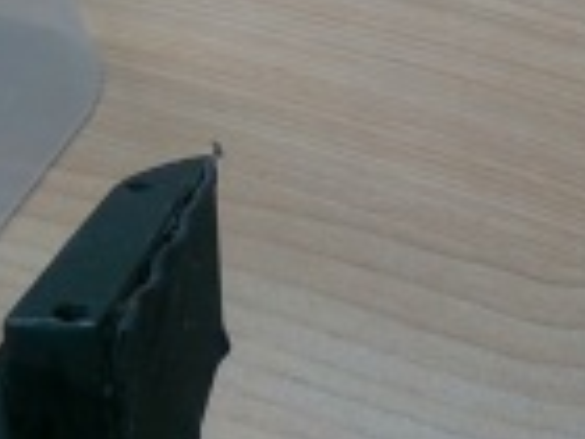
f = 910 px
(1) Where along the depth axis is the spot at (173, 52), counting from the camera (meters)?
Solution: 0.247 m from the camera.
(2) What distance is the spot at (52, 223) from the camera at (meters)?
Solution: Approximately 0.218 m.
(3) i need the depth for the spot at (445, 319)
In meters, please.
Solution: About 0.187 m from the camera.
